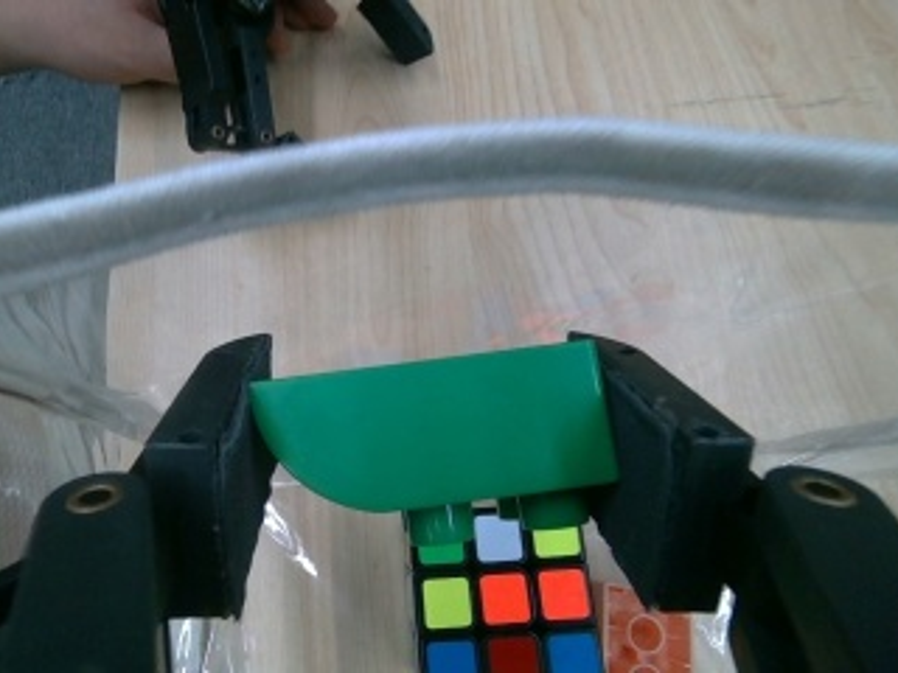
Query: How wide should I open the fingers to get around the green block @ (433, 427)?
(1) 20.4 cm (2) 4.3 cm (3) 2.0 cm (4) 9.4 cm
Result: (3) 2.0 cm
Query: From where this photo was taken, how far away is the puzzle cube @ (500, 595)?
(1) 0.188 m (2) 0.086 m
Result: (1) 0.188 m
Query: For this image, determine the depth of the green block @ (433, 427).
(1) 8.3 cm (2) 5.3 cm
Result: (1) 8.3 cm
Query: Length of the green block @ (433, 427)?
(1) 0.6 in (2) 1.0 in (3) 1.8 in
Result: (3) 1.8 in
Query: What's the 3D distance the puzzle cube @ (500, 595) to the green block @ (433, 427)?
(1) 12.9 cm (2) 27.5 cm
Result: (1) 12.9 cm
